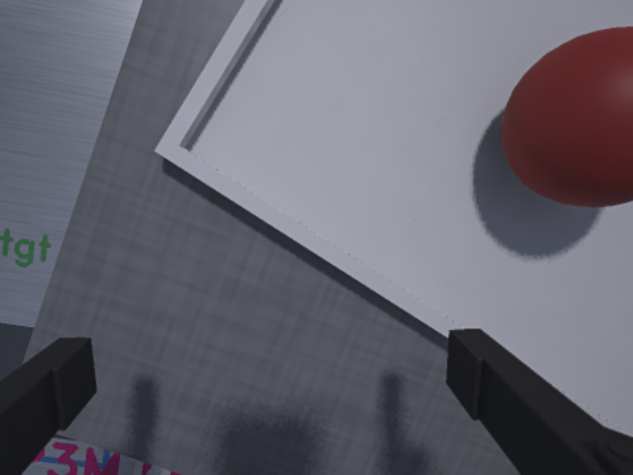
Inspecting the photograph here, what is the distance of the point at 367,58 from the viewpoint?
0.189 m

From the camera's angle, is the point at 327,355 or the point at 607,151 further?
the point at 327,355

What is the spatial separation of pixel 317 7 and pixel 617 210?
17.4 cm

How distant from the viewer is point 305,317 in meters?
0.203

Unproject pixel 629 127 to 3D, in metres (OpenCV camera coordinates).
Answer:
(0.100, -0.035, 0.138)

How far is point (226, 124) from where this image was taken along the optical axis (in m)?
0.185

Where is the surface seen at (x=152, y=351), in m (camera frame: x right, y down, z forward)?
(-0.081, 0.056, 0.197)

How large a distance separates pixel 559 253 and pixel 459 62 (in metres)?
0.105

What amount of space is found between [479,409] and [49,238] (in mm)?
193

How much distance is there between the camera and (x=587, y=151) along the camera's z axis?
0.145m

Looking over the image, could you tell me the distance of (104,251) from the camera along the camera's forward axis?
0.621 ft

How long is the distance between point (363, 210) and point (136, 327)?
12.4 cm

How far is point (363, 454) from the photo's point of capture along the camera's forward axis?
215 mm

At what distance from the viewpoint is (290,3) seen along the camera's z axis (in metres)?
0.182

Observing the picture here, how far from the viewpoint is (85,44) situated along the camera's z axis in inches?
7.10

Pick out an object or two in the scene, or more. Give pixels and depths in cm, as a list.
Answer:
- ball (609, 116): 13.9 cm
- tray (446, 197): 20.0 cm
